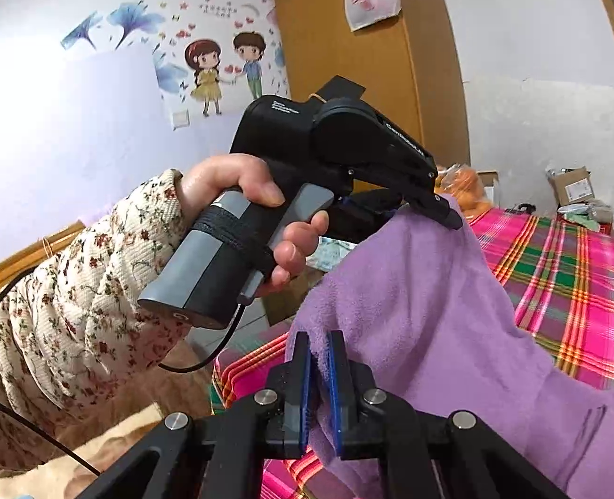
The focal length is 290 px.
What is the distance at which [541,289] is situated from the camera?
1.036 feet

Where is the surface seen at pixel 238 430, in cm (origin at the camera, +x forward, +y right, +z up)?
(5.9, -1.7, -4.4)

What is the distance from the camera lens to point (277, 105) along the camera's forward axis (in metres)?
0.154

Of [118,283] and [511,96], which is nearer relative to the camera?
[118,283]

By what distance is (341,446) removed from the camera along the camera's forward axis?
58 mm

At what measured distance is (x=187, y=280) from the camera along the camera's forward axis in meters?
0.121

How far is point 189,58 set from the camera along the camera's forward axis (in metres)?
1.155

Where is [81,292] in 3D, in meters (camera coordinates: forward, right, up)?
(0.139, -0.143, -0.025)

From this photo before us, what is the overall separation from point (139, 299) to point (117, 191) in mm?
1309

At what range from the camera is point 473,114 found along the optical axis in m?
1.268

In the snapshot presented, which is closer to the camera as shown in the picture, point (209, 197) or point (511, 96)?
point (209, 197)

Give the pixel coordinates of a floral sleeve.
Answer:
(64,301)

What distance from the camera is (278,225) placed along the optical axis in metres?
0.153

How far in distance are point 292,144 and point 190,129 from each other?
53.92 inches

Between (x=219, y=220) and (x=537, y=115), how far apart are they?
1.596 metres

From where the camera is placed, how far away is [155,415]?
51.3 centimetres

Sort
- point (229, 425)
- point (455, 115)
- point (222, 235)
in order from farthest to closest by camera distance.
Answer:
point (455, 115)
point (222, 235)
point (229, 425)

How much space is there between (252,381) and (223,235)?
0.213 metres
